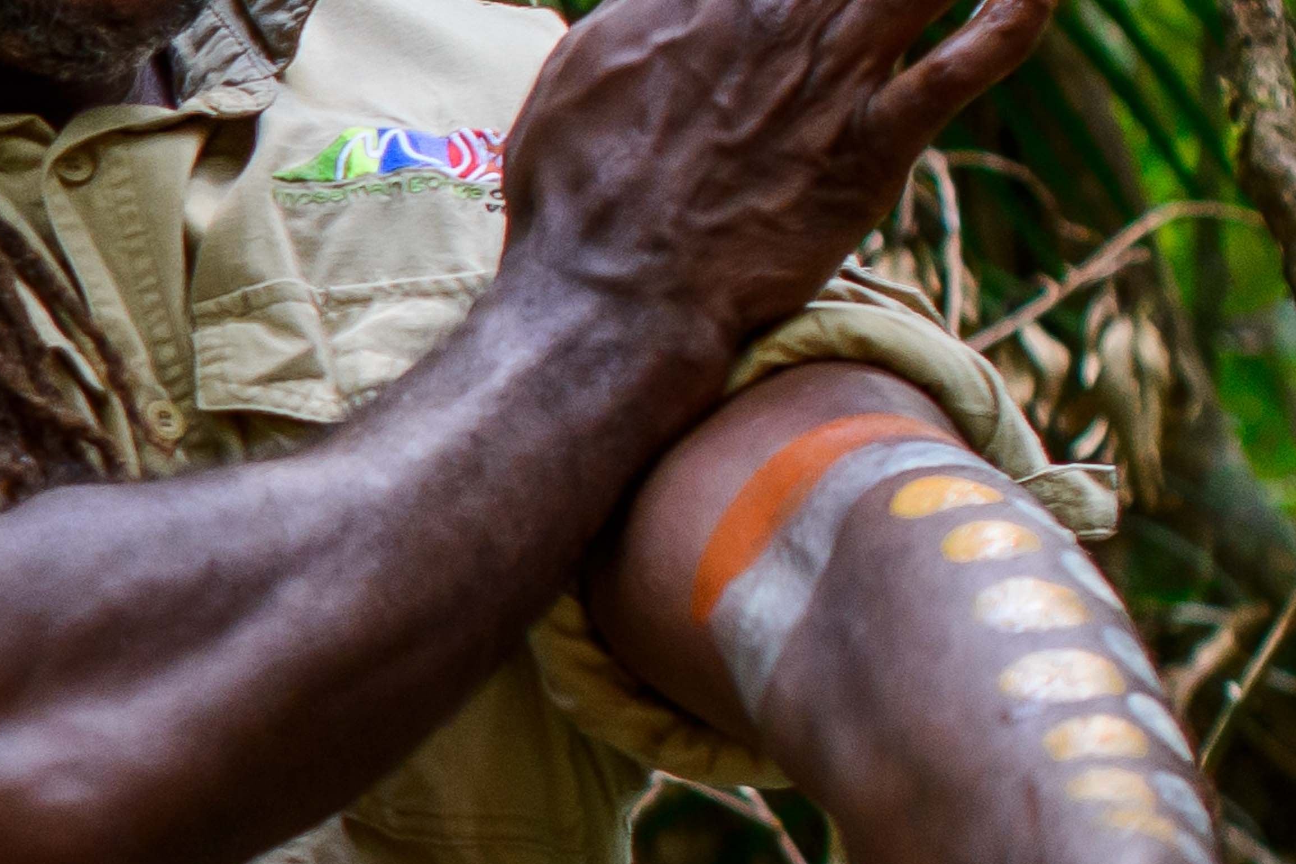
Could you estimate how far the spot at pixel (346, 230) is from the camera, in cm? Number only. 106.3
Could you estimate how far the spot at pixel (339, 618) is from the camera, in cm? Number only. 88.6
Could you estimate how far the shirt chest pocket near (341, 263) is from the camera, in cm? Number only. 105.9
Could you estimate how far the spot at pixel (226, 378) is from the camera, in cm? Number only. 103.5
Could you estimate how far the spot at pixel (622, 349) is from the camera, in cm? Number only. 94.3
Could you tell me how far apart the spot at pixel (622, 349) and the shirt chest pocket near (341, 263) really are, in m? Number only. 0.137
